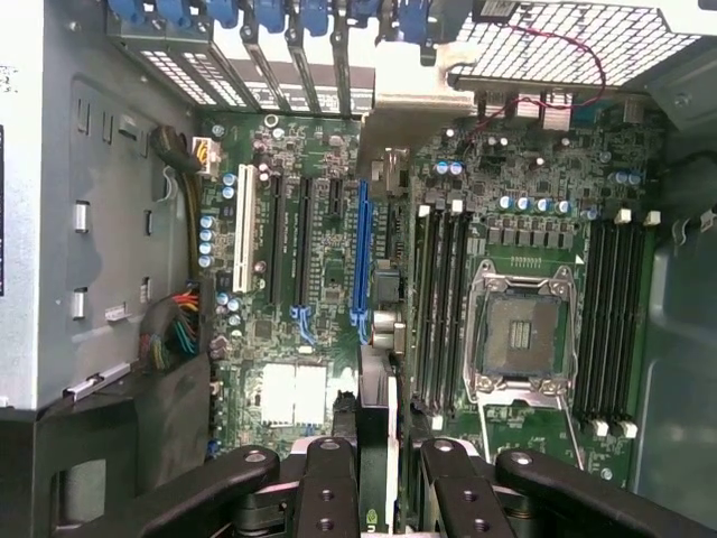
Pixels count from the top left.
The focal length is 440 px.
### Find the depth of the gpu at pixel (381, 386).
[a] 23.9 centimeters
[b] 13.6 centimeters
b

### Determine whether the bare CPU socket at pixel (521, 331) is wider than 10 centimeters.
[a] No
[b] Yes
a

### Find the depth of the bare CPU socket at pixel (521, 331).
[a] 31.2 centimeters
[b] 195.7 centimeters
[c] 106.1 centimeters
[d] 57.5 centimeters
a

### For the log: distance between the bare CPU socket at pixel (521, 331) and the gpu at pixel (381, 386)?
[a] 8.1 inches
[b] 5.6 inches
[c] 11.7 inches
a

